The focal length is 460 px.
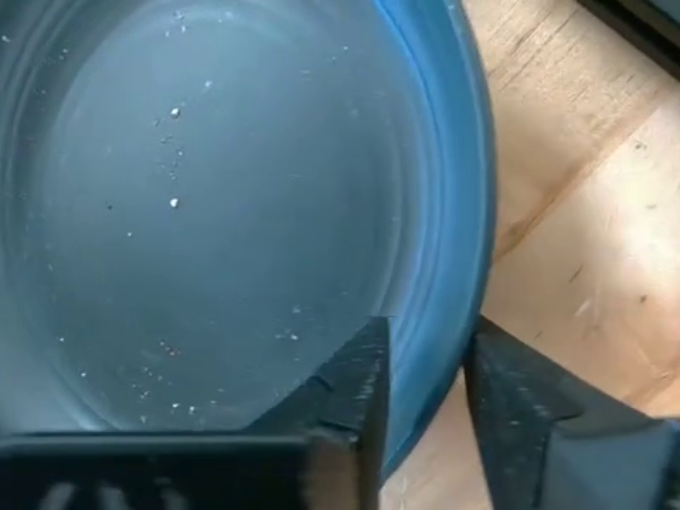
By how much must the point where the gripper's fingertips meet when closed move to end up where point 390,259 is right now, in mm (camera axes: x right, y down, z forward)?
(-8, -17, 12)

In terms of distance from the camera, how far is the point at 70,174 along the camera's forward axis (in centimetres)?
15.7

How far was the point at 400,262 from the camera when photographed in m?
0.12

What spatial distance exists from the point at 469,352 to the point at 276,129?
0.08 m

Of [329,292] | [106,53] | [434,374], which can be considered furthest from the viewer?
[106,53]

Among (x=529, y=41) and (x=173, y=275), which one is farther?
(x=173, y=275)

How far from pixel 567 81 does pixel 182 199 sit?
110 millimetres

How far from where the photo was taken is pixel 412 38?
11.0 cm

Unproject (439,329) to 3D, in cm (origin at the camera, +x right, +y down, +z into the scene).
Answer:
(2.3, 1.7, 10.3)

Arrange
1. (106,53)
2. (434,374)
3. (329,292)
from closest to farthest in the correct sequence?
(434,374), (329,292), (106,53)

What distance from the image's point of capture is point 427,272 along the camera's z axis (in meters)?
0.11

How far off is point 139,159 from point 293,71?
2.23 inches

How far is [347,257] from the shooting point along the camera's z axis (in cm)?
12.5

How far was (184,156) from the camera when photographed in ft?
0.46

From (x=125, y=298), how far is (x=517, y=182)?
12.3 cm

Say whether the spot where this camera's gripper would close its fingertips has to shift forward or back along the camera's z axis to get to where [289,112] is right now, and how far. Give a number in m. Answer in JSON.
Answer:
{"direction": "forward", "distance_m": 0.021}

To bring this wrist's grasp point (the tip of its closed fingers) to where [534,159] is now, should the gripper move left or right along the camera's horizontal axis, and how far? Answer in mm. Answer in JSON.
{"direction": "right", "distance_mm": 26}

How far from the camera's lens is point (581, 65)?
4.01 inches

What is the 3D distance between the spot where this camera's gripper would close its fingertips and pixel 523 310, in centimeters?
2.5

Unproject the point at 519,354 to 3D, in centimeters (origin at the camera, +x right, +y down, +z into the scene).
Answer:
(3.2, 1.8, 7.9)

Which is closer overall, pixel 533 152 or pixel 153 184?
pixel 533 152

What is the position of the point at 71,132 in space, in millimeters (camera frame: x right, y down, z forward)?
(-87, -40, 156)

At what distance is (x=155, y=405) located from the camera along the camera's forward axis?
14.7cm

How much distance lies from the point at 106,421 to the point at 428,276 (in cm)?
11.4

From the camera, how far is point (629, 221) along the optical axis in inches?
3.92

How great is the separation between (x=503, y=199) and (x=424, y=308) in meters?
0.03
